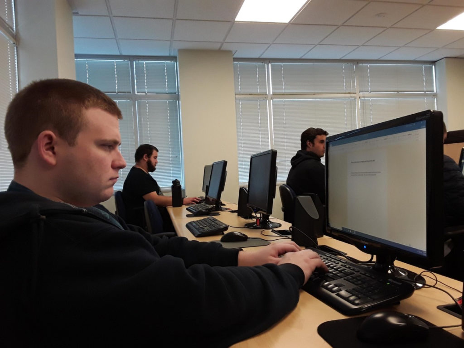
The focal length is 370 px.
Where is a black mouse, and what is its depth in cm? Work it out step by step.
Location: (392, 328)
Opposite edges: (358, 328), (427, 328)
Size in pixels = 427 - 358 = 69 px
Actual size ≈ 12.4 cm
Distance = focal length · actual size / size in pixels = 370 · 12.4 / 69 = 66.5 cm
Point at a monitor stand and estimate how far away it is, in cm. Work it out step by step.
Location: (397, 271)
Opposite edges: (375, 258), (423, 284)
Size in pixels = √((423 - 375)² + (284 - 258)²) = 55 px
Actual size ≈ 13.9 cm
Distance = focal length · actual size / size in pixels = 370 · 13.9 / 55 = 93.5 cm
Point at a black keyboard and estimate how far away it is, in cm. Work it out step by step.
Location: (355, 287)
Opposite edges: (309, 278), (410, 295)
Size in pixels = √((410 - 309)² + (295 - 278)²) = 102 px
Actual size ≈ 23.5 cm
Distance = focal length · actual size / size in pixels = 370 · 23.5 / 102 = 85.2 cm
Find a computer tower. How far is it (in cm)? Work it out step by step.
Location: (308, 219)
Opposite edges: (306, 246), (310, 193)
Size in pixels = √((310 - 306)² + (246 - 193)²) = 53 px
Actual size ≈ 19.2 cm
Distance = focal length · actual size / size in pixels = 370 · 19.2 / 53 = 134.0 cm
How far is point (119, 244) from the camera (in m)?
0.675
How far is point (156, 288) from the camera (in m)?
0.642
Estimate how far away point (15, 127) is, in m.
0.766
